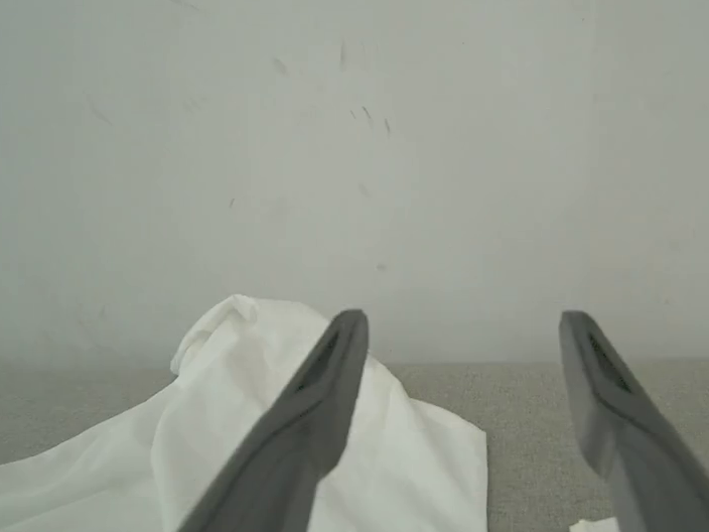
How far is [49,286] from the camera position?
0.69 meters

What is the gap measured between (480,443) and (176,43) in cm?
46.6

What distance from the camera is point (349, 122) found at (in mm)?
511

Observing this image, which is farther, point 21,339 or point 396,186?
point 21,339

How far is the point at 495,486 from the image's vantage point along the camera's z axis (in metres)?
0.29

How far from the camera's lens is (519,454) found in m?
0.31

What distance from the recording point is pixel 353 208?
1.793 ft

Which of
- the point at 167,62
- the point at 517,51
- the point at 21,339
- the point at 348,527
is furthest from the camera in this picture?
the point at 21,339

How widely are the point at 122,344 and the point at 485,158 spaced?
0.51m

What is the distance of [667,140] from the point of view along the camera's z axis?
0.43m

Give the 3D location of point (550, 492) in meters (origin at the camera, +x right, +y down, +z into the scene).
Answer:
(0.115, 0.136, 0.280)

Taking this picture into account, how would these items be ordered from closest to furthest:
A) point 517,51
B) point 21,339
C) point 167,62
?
point 517,51 → point 167,62 → point 21,339

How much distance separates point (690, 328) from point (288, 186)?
47.7 centimetres

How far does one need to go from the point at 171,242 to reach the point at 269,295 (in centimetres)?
12.3

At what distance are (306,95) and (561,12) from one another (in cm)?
25.6

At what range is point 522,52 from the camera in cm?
44.1

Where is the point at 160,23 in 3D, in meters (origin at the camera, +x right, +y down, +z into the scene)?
(-0.183, -0.234, 0.521)

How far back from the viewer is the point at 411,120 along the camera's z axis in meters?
0.49

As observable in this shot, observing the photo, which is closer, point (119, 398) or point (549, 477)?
point (549, 477)

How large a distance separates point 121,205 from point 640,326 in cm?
60.1

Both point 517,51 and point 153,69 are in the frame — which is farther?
point 153,69

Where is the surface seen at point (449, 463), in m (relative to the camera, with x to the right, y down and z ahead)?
(0.059, 0.125, 0.310)

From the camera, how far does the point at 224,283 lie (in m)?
0.63
